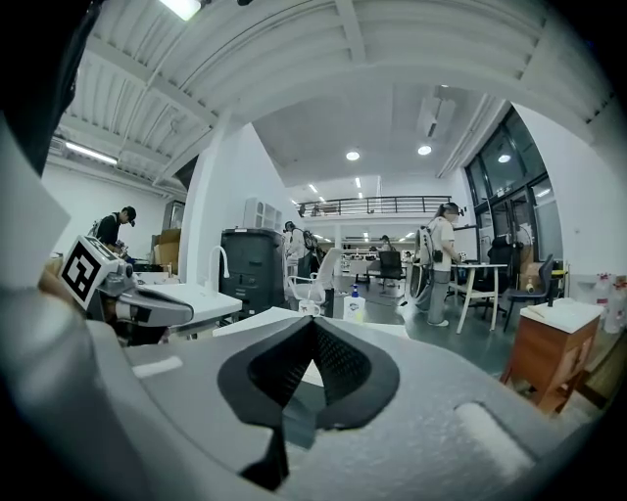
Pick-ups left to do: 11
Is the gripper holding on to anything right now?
No, the gripper doesn't appear to be holding anything.
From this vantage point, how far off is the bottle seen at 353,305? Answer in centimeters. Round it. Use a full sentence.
The camera's distance to the bottle seen at 353,305 comes out to 58 centimeters.
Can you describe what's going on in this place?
This is a bright, white-walled indoor workspace with a high ceiling and an upper level behind a railing. Several people are standing or working around tables and chairs, and there are large windows on the right. A gripper with dark jaws fills the foreground, and a device with a black-and-white square marker is on the left.
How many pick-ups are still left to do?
11 pick-ups
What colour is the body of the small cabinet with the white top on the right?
Reddish brown
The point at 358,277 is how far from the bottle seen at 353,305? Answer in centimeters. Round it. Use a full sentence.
The bottle seen at 353,305 and the point at 358,277 are 463 centimeters apart.
